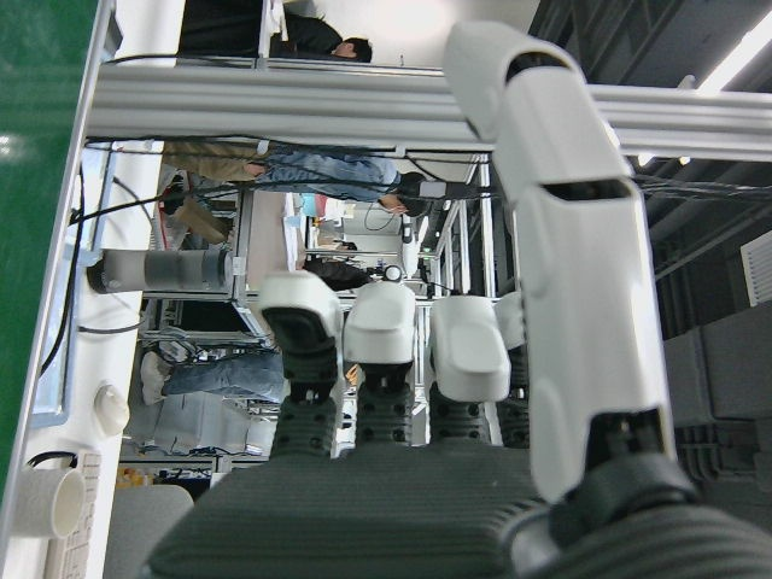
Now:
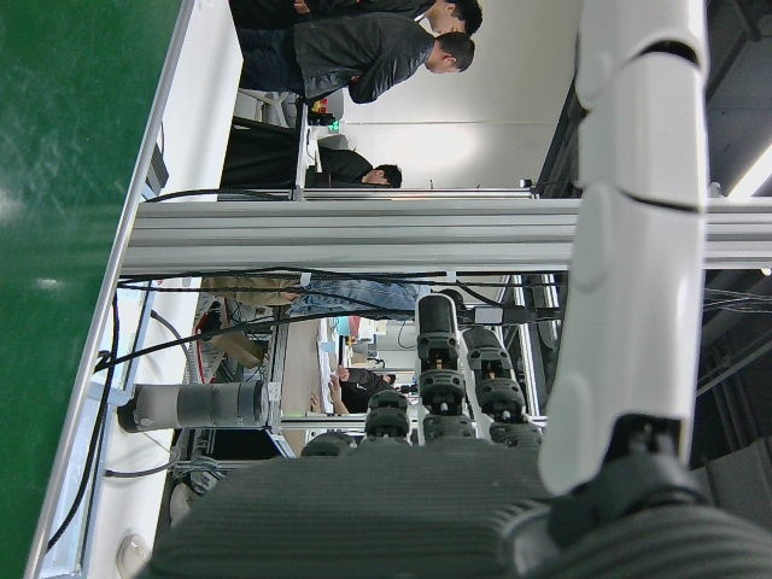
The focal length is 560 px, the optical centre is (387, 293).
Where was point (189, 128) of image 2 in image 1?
out of view
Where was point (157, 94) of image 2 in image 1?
out of view
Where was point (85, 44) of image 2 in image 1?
out of view
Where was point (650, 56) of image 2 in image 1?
moved
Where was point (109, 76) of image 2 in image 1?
out of view
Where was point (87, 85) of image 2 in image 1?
out of view
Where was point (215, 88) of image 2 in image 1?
out of view
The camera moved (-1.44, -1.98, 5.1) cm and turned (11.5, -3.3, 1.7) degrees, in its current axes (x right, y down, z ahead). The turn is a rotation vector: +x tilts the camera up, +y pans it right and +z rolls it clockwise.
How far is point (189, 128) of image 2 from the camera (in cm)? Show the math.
Match in image 1: out of view, so can't triangulate
Depth by eye ~ 113.3 cm
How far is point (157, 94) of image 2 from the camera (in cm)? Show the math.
Match in image 1: out of view, so can't triangulate
Depth by eye ~ 37.7 cm
